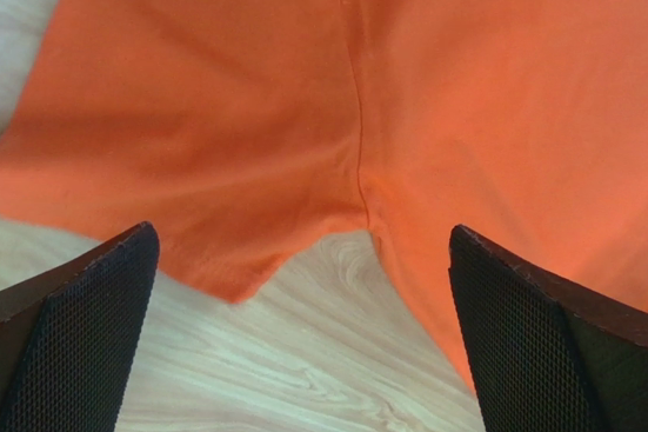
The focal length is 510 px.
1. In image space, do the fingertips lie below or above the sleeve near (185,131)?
In the 2D image, the fingertips are below the sleeve near (185,131).
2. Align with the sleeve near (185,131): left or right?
I'd say left.
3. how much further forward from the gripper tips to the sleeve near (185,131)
Approx. 0.070m.
